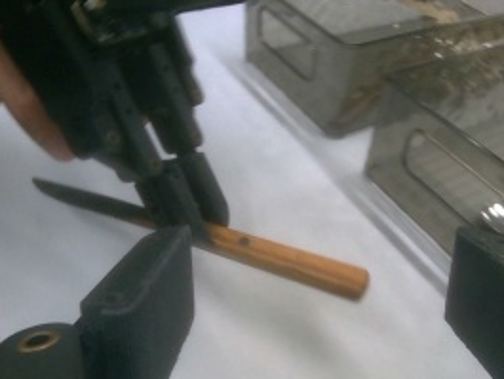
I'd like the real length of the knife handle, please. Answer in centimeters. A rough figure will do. 8 cm.
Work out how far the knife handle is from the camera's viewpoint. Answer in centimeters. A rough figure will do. 19 cm.
